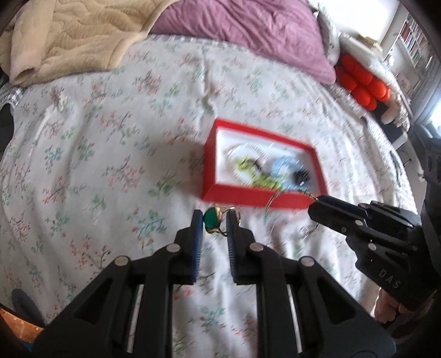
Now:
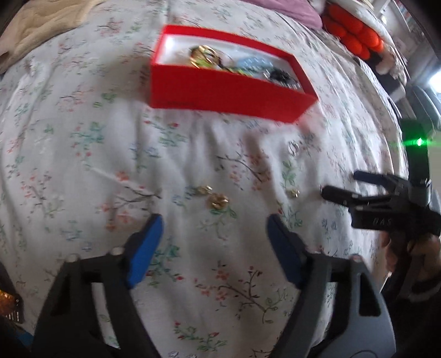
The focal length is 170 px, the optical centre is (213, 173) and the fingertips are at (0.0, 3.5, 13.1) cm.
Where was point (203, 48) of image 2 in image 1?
[246, 153]
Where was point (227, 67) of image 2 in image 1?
[264, 175]
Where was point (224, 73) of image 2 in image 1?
[264, 191]
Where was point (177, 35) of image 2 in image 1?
[223, 129]
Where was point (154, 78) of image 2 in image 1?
[214, 190]
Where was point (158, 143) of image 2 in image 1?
[211, 237]
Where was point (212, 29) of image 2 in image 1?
[253, 125]
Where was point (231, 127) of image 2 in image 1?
[261, 221]
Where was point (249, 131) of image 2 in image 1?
[274, 223]
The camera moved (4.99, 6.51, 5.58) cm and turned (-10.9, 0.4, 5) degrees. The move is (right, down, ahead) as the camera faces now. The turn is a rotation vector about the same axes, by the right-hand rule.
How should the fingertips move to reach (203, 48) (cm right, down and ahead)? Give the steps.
Same point in image 1: (246, 153)
Lens distortion: too large to triangulate
Estimated depth ≈ 13.4 cm
Right of the camera ≈ -1.0 cm
Down from the camera ≈ -12.4 cm
Offset = (right, down, depth) - fingertips = (-1.0, -12.4, 13.4) - (0.0, 3.5, 13.1) = (-1.0, -15.9, 0.3) cm
Would closing now pinch that exact spot? no
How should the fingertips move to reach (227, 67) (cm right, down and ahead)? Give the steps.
Same point in image 1: (264, 175)
Lens distortion: too large to triangulate
Estimated depth ≈ 15.2 cm
Right of the camera ≈ 1.4 cm
Down from the camera ≈ -11.1 cm
Offset = (right, down, depth) - fingertips = (1.4, -11.1, 15.2) - (0.0, 3.5, 13.1) = (1.4, -14.6, 2.1) cm
Would closing now pinch that exact spot? no
